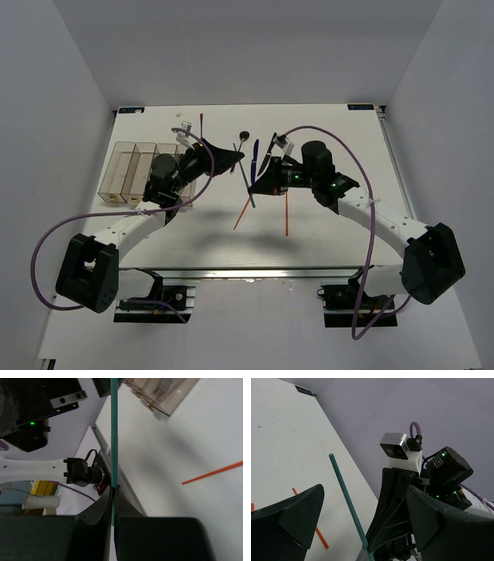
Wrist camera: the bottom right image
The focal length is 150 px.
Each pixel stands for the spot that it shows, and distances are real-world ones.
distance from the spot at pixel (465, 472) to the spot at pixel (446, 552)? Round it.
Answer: 23cm
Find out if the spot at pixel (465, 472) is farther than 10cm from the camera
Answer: yes
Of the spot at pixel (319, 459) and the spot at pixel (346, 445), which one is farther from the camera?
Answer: the spot at pixel (346, 445)
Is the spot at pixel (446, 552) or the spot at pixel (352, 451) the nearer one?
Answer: the spot at pixel (446, 552)
